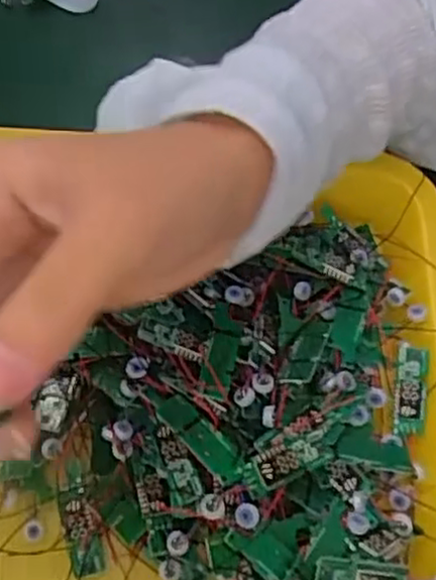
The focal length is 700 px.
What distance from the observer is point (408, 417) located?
294 millimetres

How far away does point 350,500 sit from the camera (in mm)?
276

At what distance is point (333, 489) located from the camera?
0.277 metres

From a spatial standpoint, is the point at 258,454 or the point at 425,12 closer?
the point at 258,454

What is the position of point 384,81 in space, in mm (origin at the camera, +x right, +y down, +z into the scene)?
(65, -83, 274)

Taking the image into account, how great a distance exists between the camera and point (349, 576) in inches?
9.88

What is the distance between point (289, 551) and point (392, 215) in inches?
6.28

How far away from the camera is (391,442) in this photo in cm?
29.0

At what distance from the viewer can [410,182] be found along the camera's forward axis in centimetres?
33.0

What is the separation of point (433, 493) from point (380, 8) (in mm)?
193

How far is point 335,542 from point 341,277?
0.109m

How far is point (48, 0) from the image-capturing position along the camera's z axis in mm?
408

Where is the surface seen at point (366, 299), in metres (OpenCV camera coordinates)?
(0.064, 0.003, 0.311)

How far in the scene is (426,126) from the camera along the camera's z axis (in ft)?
1.072

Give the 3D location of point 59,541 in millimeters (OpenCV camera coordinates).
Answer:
(-62, 97, 276)

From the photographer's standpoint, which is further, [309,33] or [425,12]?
[425,12]

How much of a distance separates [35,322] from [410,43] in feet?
0.699

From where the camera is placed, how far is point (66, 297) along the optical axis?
150 mm

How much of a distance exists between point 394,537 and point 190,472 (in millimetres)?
79

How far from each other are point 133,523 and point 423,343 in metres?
0.138
